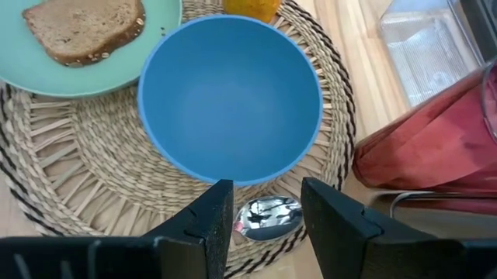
Centering the tool tip on the toast slice calls for a sideways translation of 18.3 cm to the left.
Going by the hand-eye camera, the hand must shift toward the shiny metal spoon down.
In the tool frame, the up-or-down offset from the tool line to the toast slice is 7.5 cm up.
Looking down the gripper's axis, the fingertips are behind the shiny metal spoon by 11.6 cm.
